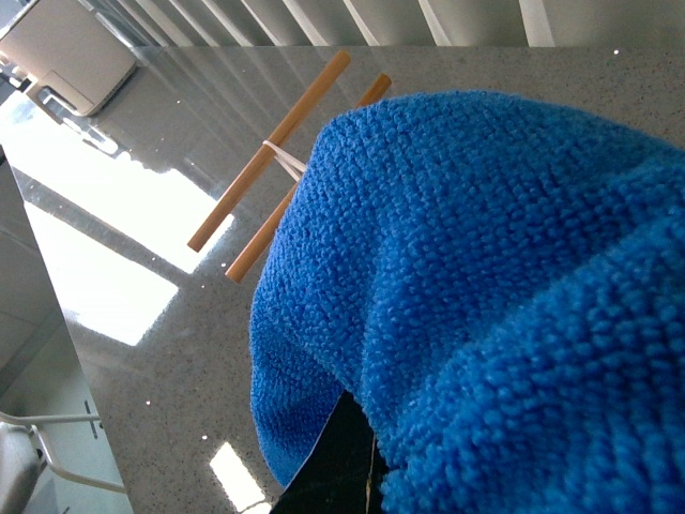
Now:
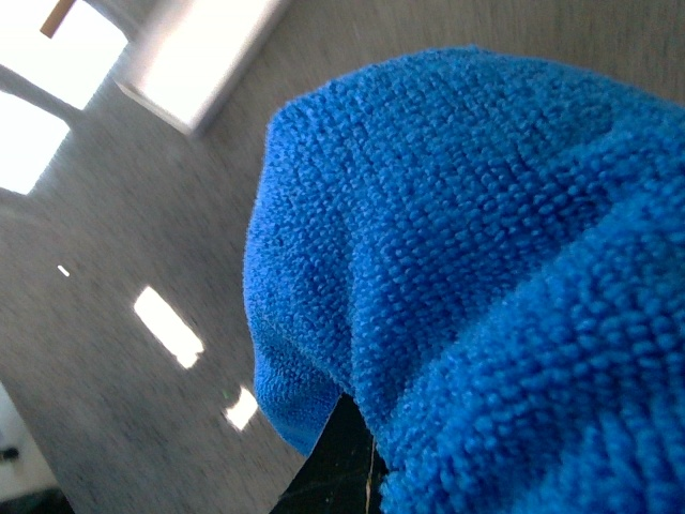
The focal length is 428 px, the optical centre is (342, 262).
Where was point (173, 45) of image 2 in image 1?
hidden
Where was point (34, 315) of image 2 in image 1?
[185, 471]
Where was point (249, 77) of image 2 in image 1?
hidden
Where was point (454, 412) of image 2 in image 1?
moved
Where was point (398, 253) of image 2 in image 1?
moved
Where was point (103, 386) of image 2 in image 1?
out of view
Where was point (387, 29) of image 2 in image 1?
hidden
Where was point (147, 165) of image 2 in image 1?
hidden
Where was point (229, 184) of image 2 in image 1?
hidden
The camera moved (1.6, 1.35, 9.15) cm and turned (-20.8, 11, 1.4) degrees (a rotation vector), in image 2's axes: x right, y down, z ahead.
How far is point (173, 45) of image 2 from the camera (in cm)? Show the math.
Same point in image 1: hidden, so can't triangulate
Depth ≈ 36.1 cm
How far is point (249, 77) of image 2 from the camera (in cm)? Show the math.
Same point in image 1: hidden, so can't triangulate
Depth ≈ 32.6 cm
